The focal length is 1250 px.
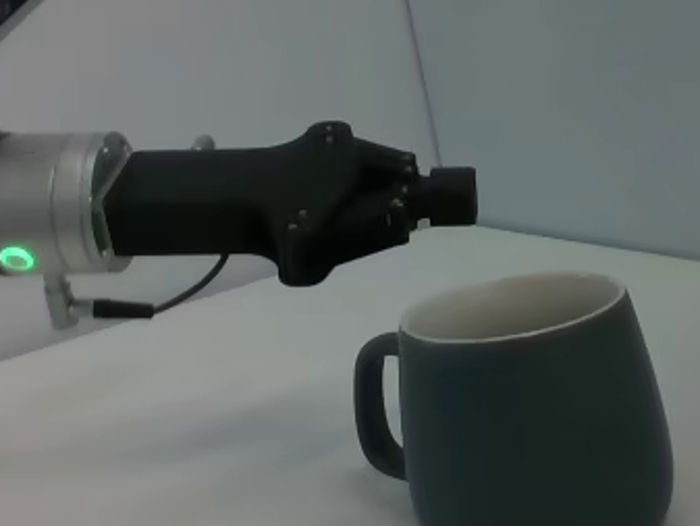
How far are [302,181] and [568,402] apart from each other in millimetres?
157

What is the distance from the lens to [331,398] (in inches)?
25.96

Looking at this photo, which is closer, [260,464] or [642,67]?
[260,464]

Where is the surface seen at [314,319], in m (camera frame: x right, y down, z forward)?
(-0.022, 0.036, 0.810)

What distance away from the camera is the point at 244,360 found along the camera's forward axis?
755 mm

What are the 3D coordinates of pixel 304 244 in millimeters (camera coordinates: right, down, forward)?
(-18, -8, 512)

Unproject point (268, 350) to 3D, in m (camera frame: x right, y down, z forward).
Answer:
(-0.048, 0.052, 0.764)

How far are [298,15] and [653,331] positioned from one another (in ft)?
1.337

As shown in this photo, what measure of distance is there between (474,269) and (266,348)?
162 mm

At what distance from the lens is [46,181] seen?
0.523m

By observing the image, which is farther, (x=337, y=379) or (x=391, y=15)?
(x=391, y=15)

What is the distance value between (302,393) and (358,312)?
0.139 m

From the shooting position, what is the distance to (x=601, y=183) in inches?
32.22

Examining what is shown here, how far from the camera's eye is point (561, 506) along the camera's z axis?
0.426m

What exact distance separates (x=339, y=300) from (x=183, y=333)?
103 mm

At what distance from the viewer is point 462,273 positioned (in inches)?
33.19

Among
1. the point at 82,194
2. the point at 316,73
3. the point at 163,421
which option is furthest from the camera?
the point at 316,73

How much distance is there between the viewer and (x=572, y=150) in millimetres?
835

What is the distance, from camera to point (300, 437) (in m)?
0.616

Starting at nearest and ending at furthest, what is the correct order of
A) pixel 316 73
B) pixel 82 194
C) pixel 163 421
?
1. pixel 82 194
2. pixel 163 421
3. pixel 316 73

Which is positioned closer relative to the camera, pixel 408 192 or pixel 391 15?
pixel 408 192

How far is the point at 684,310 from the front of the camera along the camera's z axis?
67.7 centimetres

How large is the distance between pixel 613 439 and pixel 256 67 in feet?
1.848
